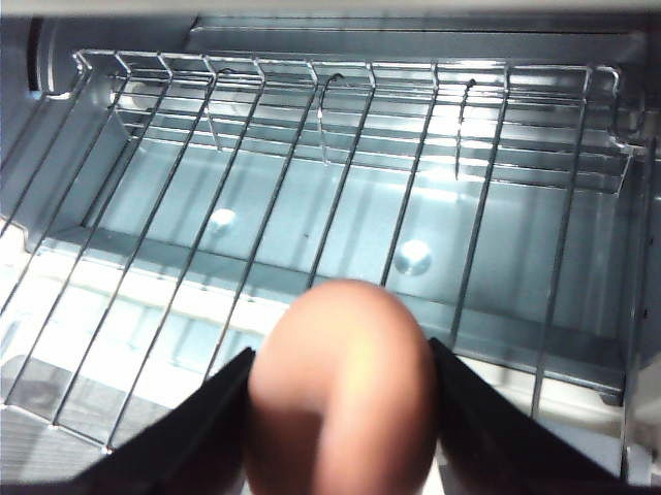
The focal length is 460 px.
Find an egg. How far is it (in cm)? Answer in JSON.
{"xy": [343, 378], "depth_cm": 8.6}
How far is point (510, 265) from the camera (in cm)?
20.7
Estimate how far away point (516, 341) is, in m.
0.181
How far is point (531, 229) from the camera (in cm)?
21.3
